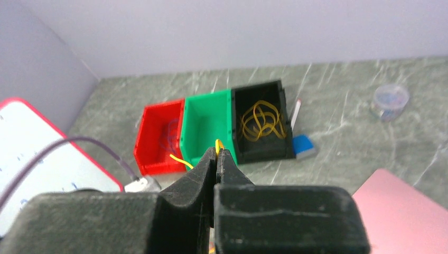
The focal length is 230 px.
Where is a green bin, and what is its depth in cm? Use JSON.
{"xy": [207, 108], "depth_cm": 60.9}
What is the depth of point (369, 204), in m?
0.42
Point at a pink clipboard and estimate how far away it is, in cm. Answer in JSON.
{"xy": [405, 219], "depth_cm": 38.9}
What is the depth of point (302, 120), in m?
0.55
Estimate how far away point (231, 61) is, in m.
0.70
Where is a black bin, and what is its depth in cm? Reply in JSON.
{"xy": [271, 148], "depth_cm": 48.2}
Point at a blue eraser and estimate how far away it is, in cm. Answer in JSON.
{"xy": [305, 150], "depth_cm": 48.4}
